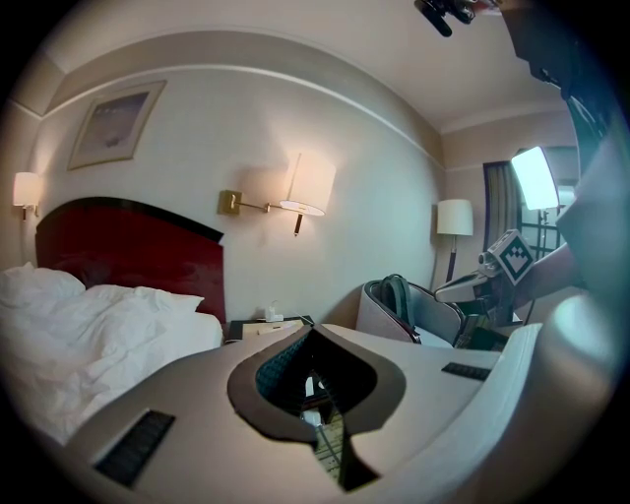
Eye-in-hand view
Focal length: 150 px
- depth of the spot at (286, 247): 34.9 inches
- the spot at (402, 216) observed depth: 49.7 inches
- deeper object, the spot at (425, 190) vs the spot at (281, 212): the spot at (425, 190)
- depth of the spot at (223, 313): 30.3 inches
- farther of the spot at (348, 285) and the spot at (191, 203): the spot at (348, 285)
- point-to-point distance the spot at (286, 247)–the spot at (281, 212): 8.4 inches
